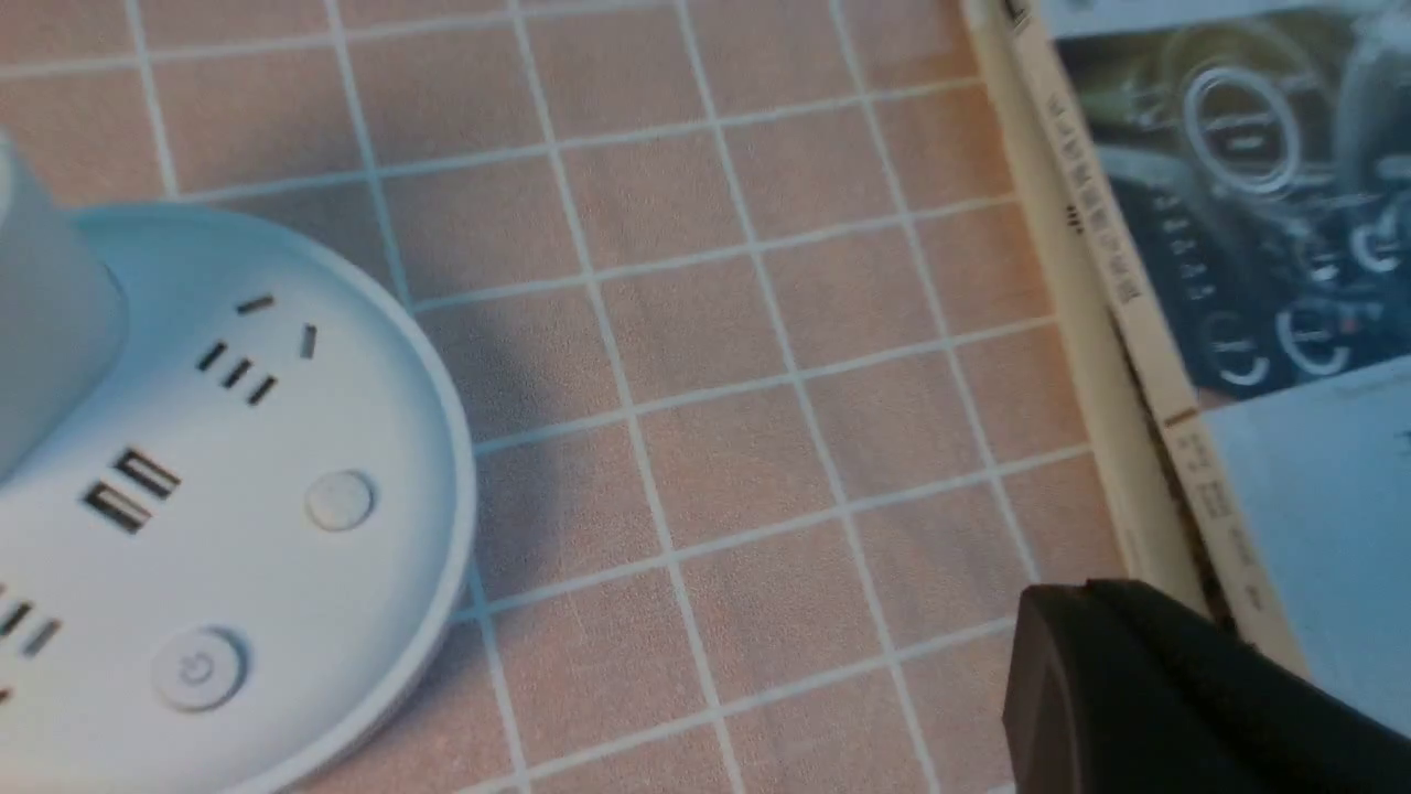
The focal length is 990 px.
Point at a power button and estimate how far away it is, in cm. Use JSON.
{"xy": [197, 667], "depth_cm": 17.7}
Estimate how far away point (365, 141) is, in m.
0.24
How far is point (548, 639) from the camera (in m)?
0.22
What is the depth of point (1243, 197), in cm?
24.2
